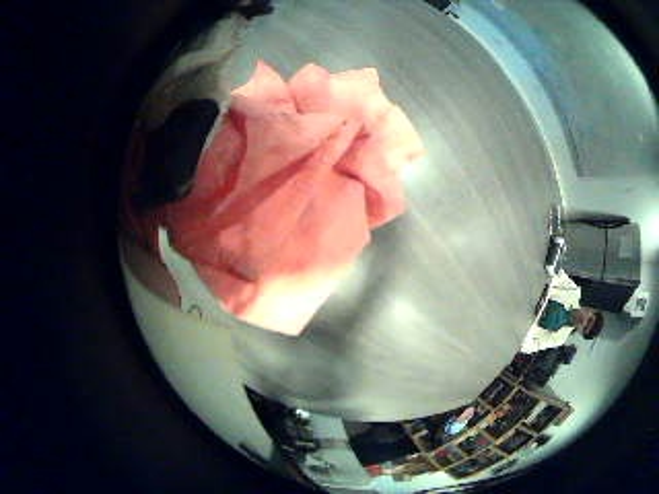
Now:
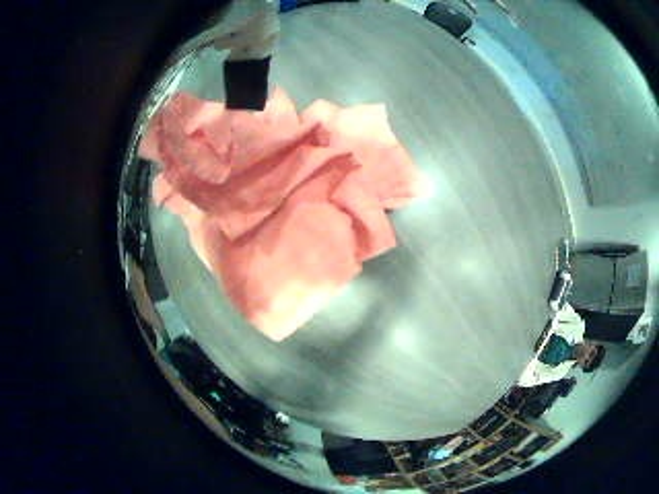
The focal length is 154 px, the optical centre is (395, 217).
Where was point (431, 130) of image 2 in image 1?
[424, 94]
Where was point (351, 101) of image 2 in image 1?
[340, 67]
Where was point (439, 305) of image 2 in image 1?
[444, 270]
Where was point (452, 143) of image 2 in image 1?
[446, 107]
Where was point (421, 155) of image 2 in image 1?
[416, 118]
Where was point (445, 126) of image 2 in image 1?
[438, 91]
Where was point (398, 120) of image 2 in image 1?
[390, 84]
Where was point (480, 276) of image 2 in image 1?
[481, 241]
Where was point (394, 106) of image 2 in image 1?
[384, 70]
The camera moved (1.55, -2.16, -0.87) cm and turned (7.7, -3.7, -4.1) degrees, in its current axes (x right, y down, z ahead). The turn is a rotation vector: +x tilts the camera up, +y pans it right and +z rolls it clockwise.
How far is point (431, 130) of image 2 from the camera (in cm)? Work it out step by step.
Match in image 1: (424, 94)
Lens distortion: too large to triangulate
Depth by eye ≈ 26.3 cm
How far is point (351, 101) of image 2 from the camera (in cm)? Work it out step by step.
Match in image 1: (340, 67)
Lens distortion: too large to triangulate
Depth by eye ≈ 21.8 cm
